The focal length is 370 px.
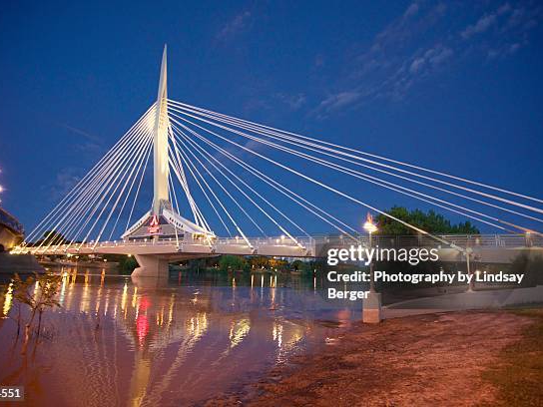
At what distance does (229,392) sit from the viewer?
28.5 feet

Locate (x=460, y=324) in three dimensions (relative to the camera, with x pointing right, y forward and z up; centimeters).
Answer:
(735, 1480, -473)

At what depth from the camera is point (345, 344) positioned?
46.6 feet

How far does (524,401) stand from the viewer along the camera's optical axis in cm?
609

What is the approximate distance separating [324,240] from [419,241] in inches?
357

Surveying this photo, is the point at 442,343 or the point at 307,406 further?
the point at 442,343

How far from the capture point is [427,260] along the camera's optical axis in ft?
115

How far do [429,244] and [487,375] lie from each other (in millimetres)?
27979

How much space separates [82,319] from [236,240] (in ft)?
79.4

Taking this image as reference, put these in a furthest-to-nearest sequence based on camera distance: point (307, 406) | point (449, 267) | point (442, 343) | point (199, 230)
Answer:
point (199, 230), point (449, 267), point (442, 343), point (307, 406)

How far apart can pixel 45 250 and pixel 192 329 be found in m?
57.9

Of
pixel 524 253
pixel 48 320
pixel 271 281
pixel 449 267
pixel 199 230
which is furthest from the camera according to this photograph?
pixel 271 281

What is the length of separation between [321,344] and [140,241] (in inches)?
1883

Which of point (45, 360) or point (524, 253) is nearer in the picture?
point (45, 360)

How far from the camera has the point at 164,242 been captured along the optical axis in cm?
5269

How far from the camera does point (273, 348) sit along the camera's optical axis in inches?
554

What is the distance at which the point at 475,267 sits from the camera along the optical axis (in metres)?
37.0

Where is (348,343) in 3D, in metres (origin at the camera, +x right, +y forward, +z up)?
(2.93, 14.32, -5.34)

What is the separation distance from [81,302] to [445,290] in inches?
1182

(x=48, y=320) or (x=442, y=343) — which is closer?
(x=442, y=343)

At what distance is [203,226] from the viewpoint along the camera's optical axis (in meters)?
56.0

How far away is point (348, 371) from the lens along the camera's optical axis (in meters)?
9.84

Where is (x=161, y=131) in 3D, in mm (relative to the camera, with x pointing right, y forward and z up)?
(-15830, 53178, 10346)
